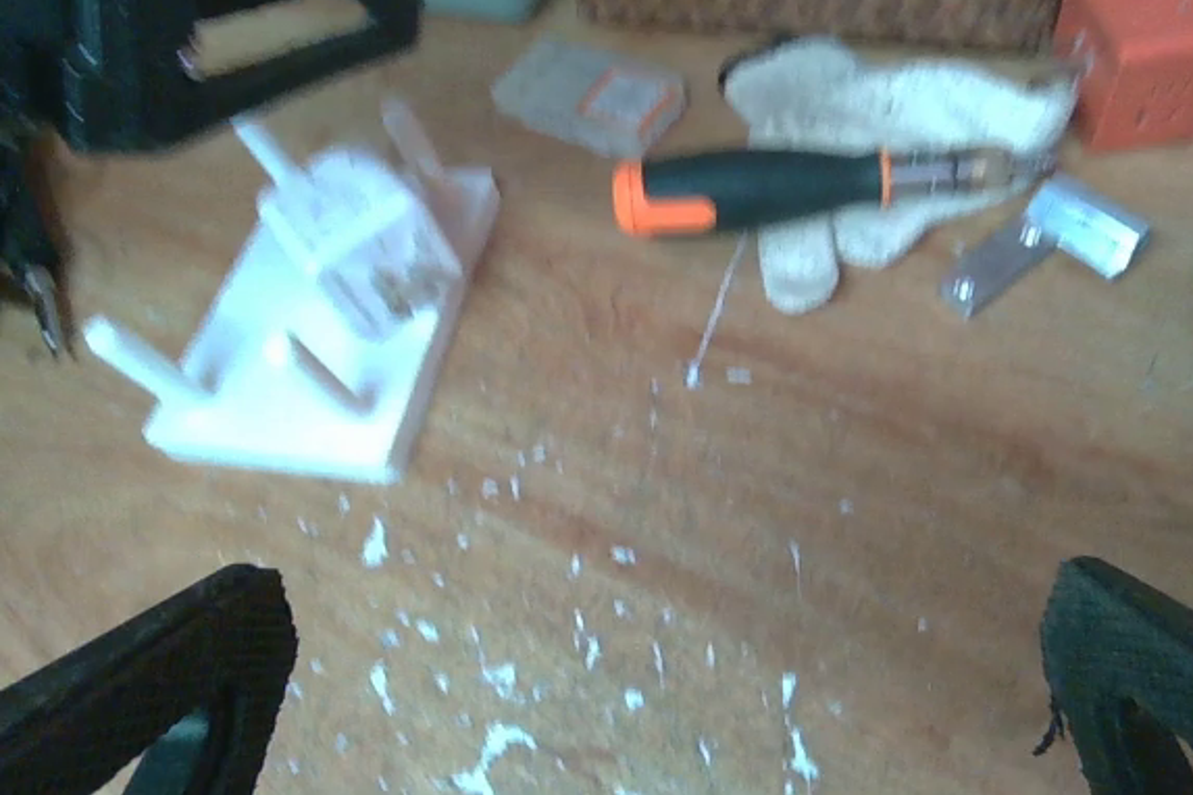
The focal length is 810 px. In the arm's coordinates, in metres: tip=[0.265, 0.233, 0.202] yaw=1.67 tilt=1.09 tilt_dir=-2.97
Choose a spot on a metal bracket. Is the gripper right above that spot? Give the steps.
Metal bracket: pixel (1071, 219)
Going straight down, the gripper lands at: (768, 779)
Offset right in the picture ~ 0.138 m
Offset up in the picture ~ 0.195 m
Picture right, in the arm's axes = (cos(yaw), sin(yaw)) = (cos(1.67), sin(1.67)) = (-0.099, 0.995)
Picture up, in the arm's axes = (-sin(yaw), cos(yaw)) = (-0.995, -0.099)
Move = offset right * picture right + offset up * picture up = 0.138 * (-0.099, 0.995) + 0.195 * (-0.995, -0.099) = (-0.208, 0.118) m
Goal = tip + move = (0.265, 0.233) + (-0.208, 0.118) = (0.057, 0.351) m
Length of the move = sqrt((-0.208)**2 + 0.118**2) = 0.239 m
Lined up (within 0.02 m)? 0.239 >= 0.02, so no
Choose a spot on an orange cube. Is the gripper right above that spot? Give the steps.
Orange cube: pixel (1173, 34)
Going straight down, the gripper lands at: (768, 779)
Offset right in the picture ~ 0.180 m
Offset up in the picture ~ 0.246 m
Picture right, in the arm's axes = (cos(yaw), sin(yaw)) = (cos(1.67), sin(1.67)) = (-0.099, 0.995)
Picture up, in the arm's axes = (-sin(yaw), cos(yaw)) = (-0.995, -0.099)
Move = offset right * picture right + offset up * picture up = 0.180 * (-0.099, 0.995) + 0.246 * (-0.995, -0.099) = (-0.263, 0.155) m
Goal = tip + move = (0.265, 0.233) + (-0.263, 0.155) = (0.002, 0.388) m
Length of the move = sqrt((-0.263)**2 + 0.155**2) = 0.305 m
Lined up (within 0.02 m)? 0.305 >= 0.02, so no
